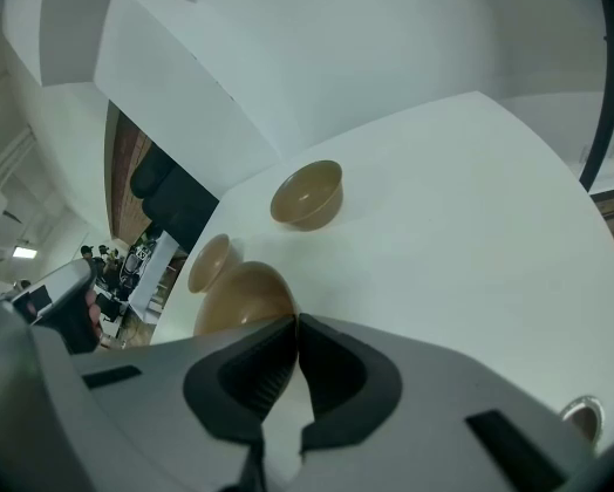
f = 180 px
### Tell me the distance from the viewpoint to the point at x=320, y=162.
Estimated at 9.9 in.

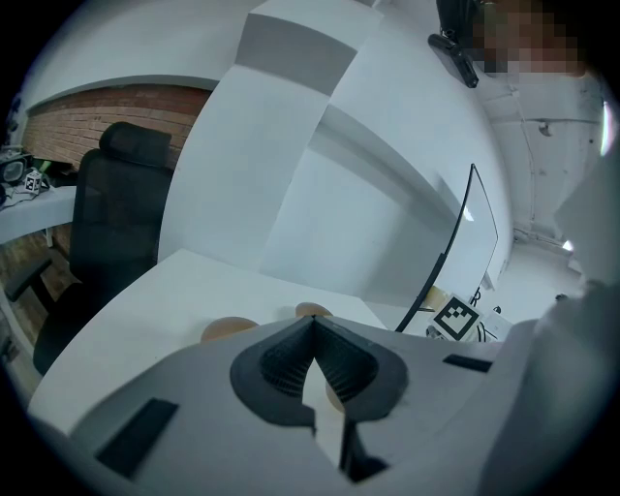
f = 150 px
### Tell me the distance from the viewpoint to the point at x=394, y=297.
Estimated at 40.6 in.

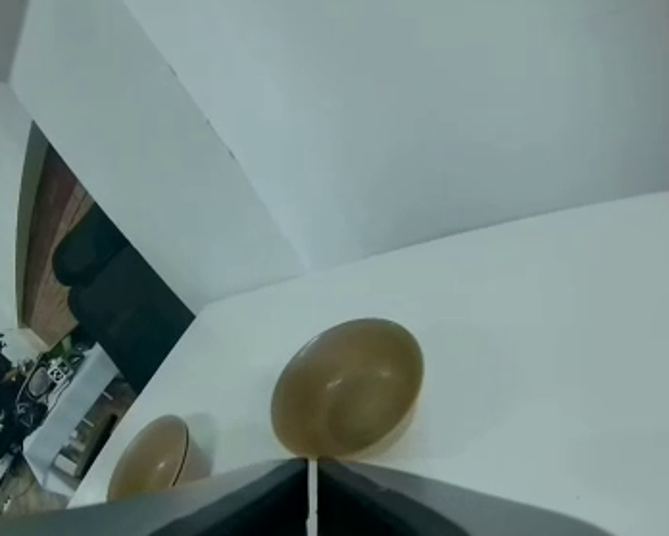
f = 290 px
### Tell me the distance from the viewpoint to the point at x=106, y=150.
Estimated at 17.3 in.

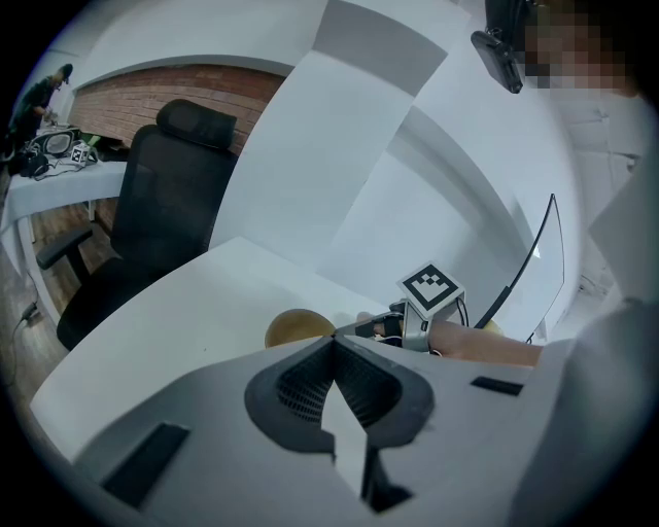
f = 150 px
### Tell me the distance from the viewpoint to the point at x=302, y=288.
Estimated at 16.9 in.

